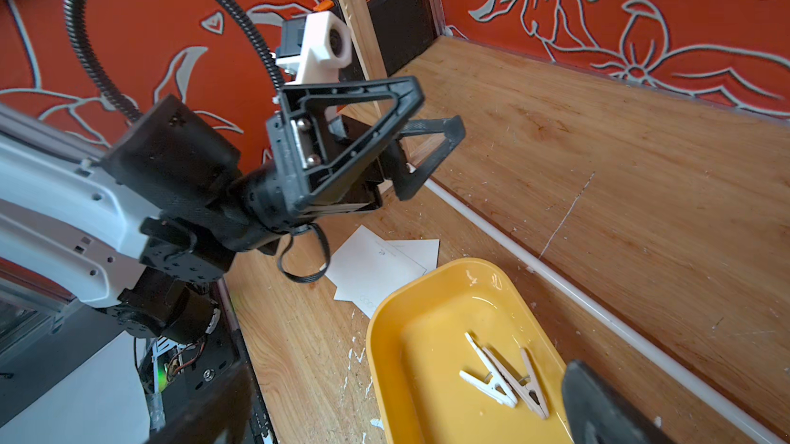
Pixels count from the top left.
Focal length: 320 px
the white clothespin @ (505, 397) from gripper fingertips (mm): 279
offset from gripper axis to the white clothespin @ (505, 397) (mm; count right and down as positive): 95, 223
